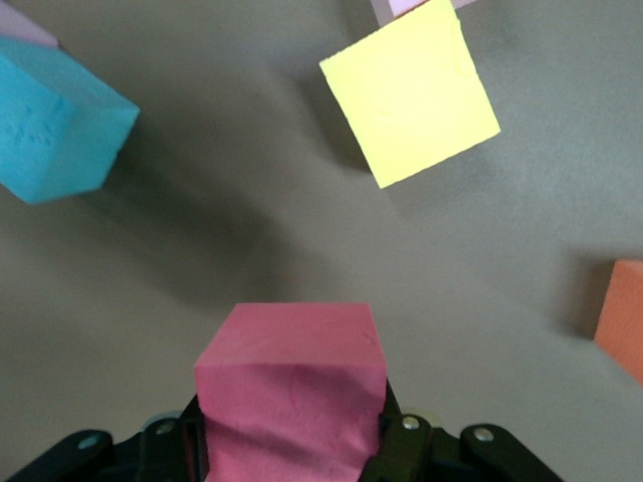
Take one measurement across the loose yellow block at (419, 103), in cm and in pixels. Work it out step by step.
Physical size ≈ 6.3 cm
Endpoints: (381, 27), (447, 159)
Apparent size = √((447 − 381)² + (159 − 27)²) = 148 px
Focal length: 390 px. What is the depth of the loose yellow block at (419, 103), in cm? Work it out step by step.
Depth = focal length × physical size / apparent size = 390 × 6.3 / 148 = 16.6 cm
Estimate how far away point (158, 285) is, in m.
0.271
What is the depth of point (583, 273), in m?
0.243
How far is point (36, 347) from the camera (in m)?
0.296
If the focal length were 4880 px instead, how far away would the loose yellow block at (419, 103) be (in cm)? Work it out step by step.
Depth = focal length × physical size / apparent size = 4880 × 6.3 / 148 = 207.7 cm
